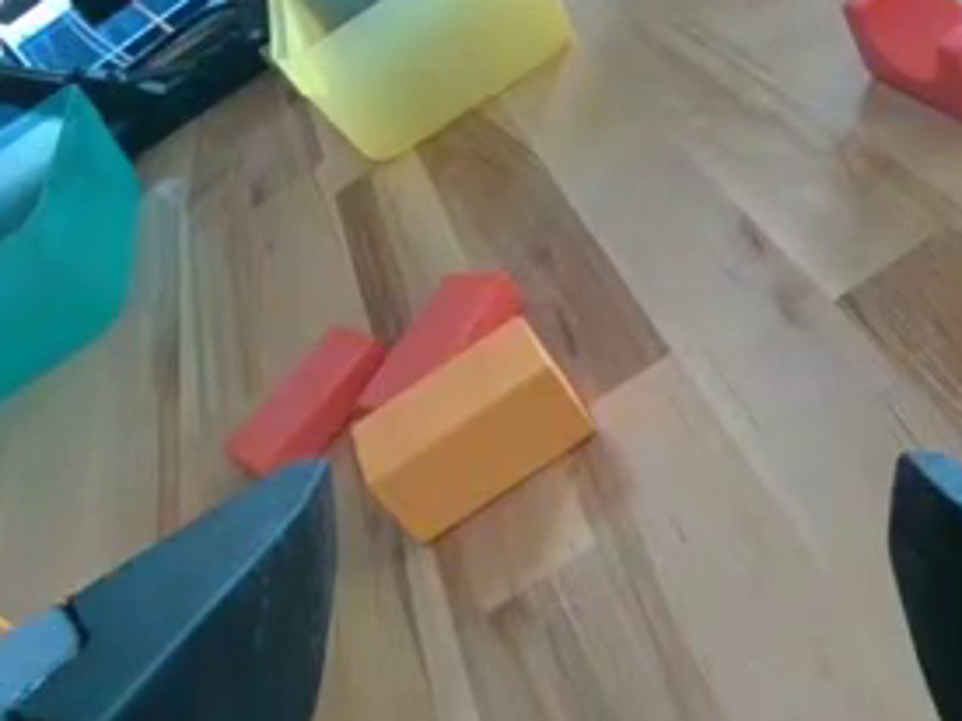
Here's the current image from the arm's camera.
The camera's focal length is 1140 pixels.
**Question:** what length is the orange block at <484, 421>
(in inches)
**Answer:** 2.4 inches.

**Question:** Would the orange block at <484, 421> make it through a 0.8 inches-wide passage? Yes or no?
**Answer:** No.

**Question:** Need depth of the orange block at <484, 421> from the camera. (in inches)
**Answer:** 12.3 inches.

